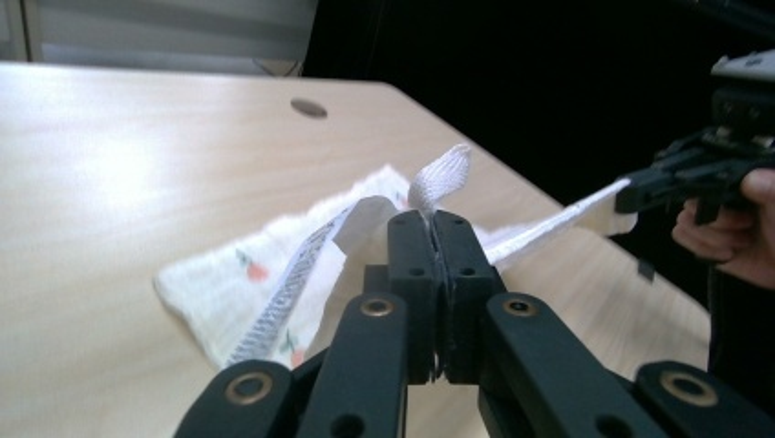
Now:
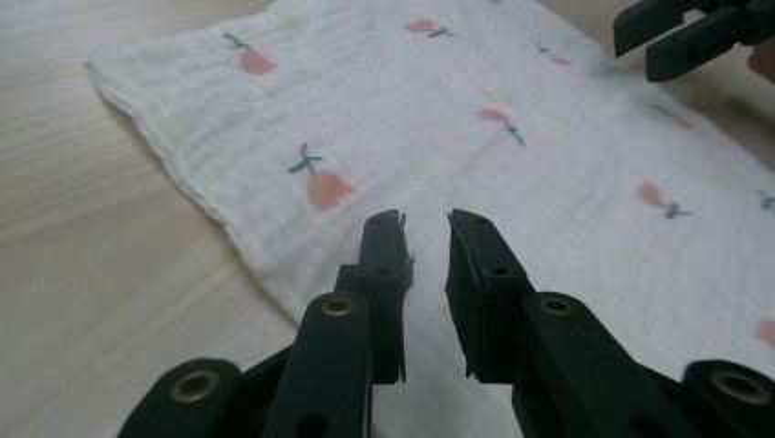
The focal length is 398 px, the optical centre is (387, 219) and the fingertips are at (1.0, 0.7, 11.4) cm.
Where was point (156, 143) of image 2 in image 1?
[199, 336]
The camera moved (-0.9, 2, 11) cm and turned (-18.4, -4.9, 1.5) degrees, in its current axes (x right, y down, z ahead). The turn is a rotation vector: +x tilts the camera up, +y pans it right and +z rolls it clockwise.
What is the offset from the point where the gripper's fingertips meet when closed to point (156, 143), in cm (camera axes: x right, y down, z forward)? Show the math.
Same point in image 1: (199, 336)
Lens distortion: small
Without the rotation = (199, 336) rotated by (18.4, 4.9, -1.5) degrees = (247, 207)
Shift in x = 247 - 156 = 91 px
Pixels from centre = 247 - 387 = -140 px
Depth = (focal length * move right - pixels from centre * move ahead) / shift = (398 * (-0.9) - (-140) * 11) / 91 = (-358.2 - (-1540)) / 91 = 1181.8 / 91 = 13.0 cm
Right of the camera = (x - centre x) * depth / focal length = (156 - 387) * 13.0 / 398 = -7.5 cm
Down from the camera = (y - centre y) * depth / focal length = (143 - 219) * 13.0 / 398 = -2.5 cm
From the fingertips = (right, down, depth) - fingertips = (-7.5, -2.5, 13.0) - (1.0, 0.7, 11.4) = (-8.5, -3.2, 1.6) cm
Would closing now pinch that exact spot? no
